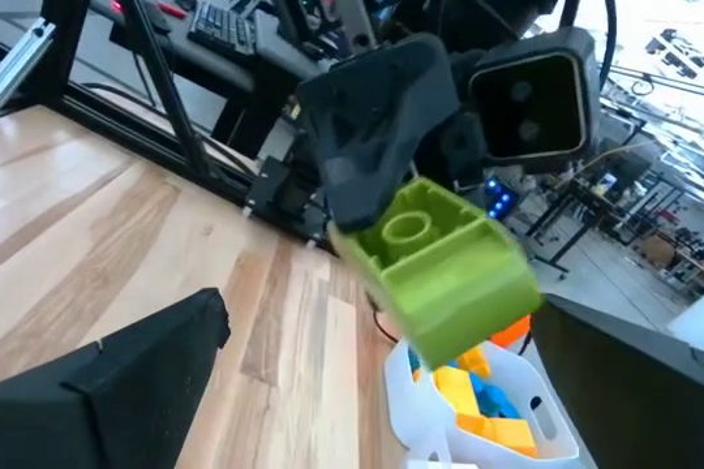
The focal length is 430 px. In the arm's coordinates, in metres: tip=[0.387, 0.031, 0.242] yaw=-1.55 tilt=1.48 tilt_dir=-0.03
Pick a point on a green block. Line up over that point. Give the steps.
Green block: pixel (438, 259)
Spot straight below the gripper: (380, 309)
Gap right in the image ≈ 0.006 m
Gap up in the image ≈ 0.004 m
Image right, in the arm's axes = (cos(yaw), sin(yaw)) = (cos(-1.55), sin(-1.55)) = (0.021, -1.000)
Image up, in the arm's axes = (-sin(yaw), cos(yaw)) = (1.000, 0.021)
Move = gap right * image right + gap up * image up = 0.006 * (0.021, -1.000) + 0.004 * (1.000, 0.021) = (0.004, -0.006) m
Target = tip + move = (0.387, 0.031) + (0.004, -0.006) = (0.391, 0.025) m
Length of the move = sqrt(0.004^2 + (-0.006)^2) = 0.007 m
Lined up already (within 0.02 m)? 0.007 < 0.02, so yes
